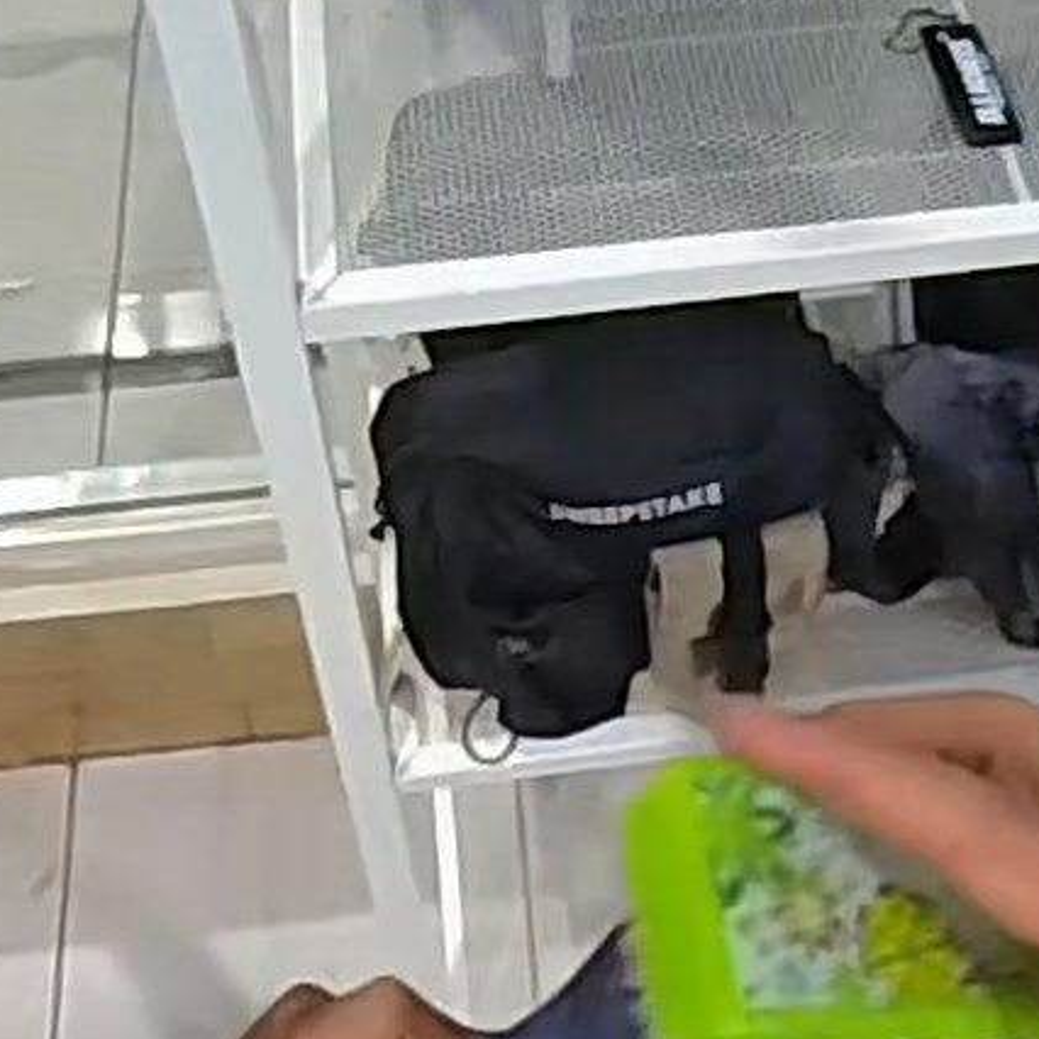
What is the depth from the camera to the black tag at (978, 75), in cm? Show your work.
Edges: (944, 17), (997, 148)
Actual span across the view ≈ 5.5 cm
Span in pixels = sqrt((997 - 944)^2 + (148 - 17)^2) = 141 px
Focal length ≈ 1650 px
Depth = focal length * actual span / span in pixels = 1650 * 5.5 / 141 = 64.4 cm
